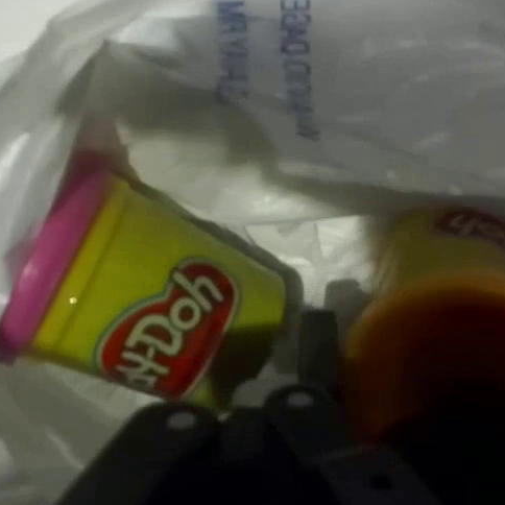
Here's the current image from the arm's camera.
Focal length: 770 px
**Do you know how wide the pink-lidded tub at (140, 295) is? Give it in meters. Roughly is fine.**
0.06

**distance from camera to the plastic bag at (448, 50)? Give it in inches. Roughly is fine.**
6

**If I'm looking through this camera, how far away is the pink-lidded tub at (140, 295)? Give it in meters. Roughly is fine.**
0.16

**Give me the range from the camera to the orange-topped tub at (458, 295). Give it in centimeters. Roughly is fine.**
14

